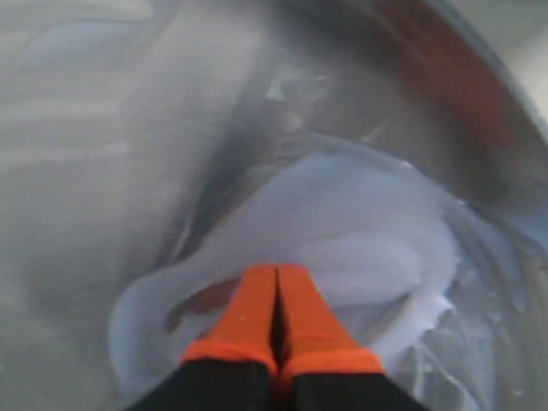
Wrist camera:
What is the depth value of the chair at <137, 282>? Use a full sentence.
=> I don't see a chair.
How far does the camera sit from the pale bluish-white mass at <355, 247>? Use a full sentence.
=> The camera sees the pale bluish-white mass at <355, 247> at a depth of 12.4 cm.
Would you say the surface at <232, 193> sits under 18 cm away from the camera?
=> yes
Less than 30 cm from the camera: is that where the surface at <54, 252> is?
=> yes
